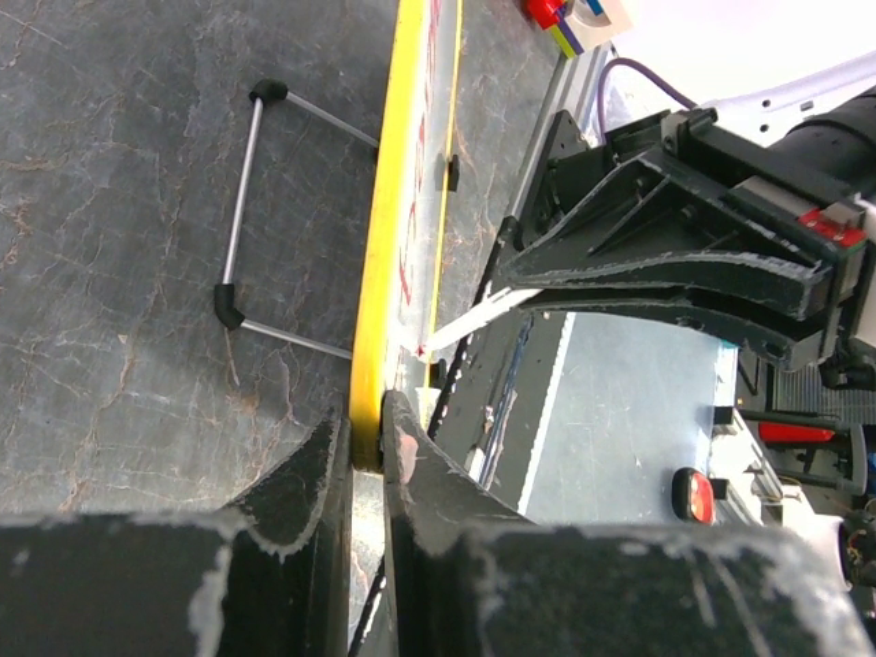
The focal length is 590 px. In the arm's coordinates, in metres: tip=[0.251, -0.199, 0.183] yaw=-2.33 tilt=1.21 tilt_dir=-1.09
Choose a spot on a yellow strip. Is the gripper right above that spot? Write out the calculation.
Yellow strip: pixel (367, 375)
Going straight down, the gripper lands at: (126, 428)
Error right in the picture ≈ -0.018 m (as if seen from straight overhead; perspective puts the point's pixel right of the landing spot)
Error up in the picture ≈ 0.003 m
Picture right, in the arm's axes = (cos(yaw), sin(yaw)) = (cos(-2.33), sin(-2.33)) = (-0.688, -0.725)
Picture up, in the arm's axes = (-sin(yaw), cos(yaw)) = (0.725, -0.688)
Move = error right · picture right + error up · picture up = -0.018 · (-0.688, -0.725) + 0.003 · (0.725, -0.688) = (0.015, 0.011) m
Goal = tip + move = (0.251, -0.199) + (0.015, 0.011) = (0.266, -0.188) m
Distance to move = √(0.015² + 0.011²) = 0.019 m
Lined up (within 0.02 m)? 0.019 < 0.02, so yes
